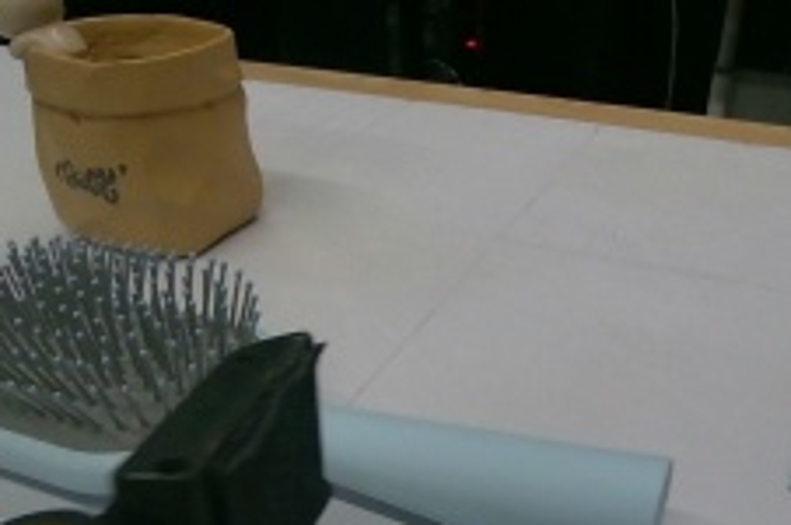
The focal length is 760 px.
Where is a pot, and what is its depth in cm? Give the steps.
Location: (138, 127)
Edge pixels: (35, 154), (245, 114)
Span in the image = sqrt((245 - 35)^2 + (154 - 114)^2) = 214 px
Real span: about 8.1 cm
Depth = focal length * real span / span in the image = 760 * 8.1 / 214 = 28.8 cm
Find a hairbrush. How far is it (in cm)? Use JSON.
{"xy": [498, 488], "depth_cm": 16.9}
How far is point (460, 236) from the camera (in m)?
0.316
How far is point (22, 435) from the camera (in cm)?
18.9
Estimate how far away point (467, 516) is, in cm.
17.4
